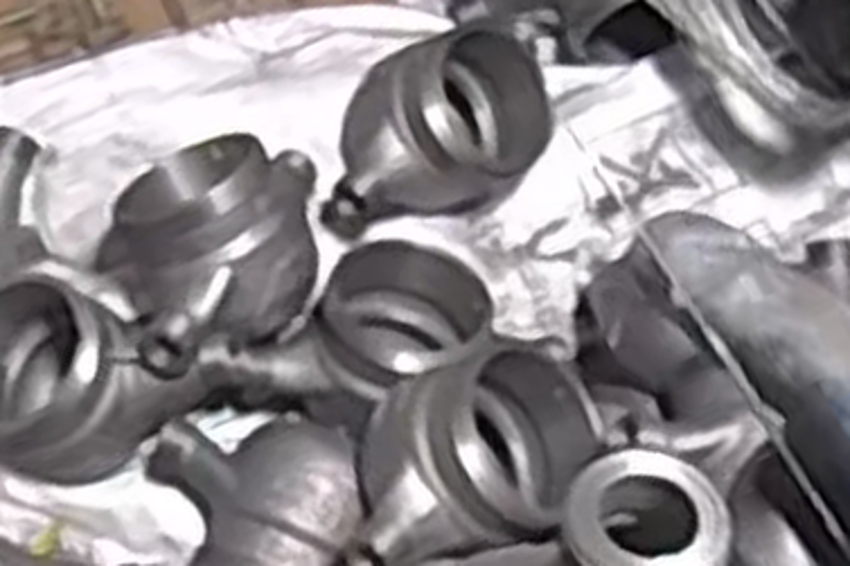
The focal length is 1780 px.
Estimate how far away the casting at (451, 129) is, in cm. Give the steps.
Edges: (340, 129), (553, 129)
Actual span ≈ 10.8 cm
Span in pixels = 553 - 340 = 213 px
Depth = focal length · actual span / span in pixels = 1780 · 10.8 / 213 = 90.3 cm
